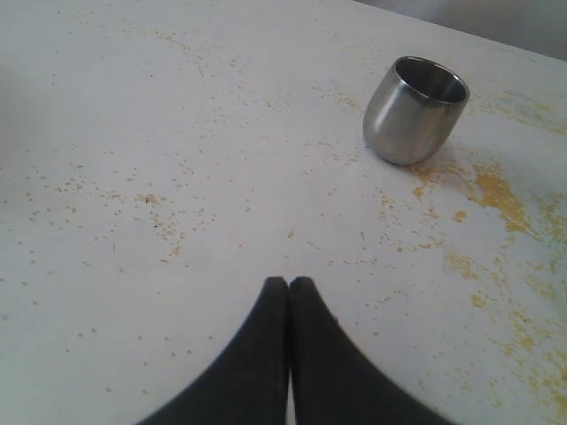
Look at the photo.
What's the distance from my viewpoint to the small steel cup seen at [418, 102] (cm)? Around 33.3 cm
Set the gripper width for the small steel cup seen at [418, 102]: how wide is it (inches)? Around 2.7 in
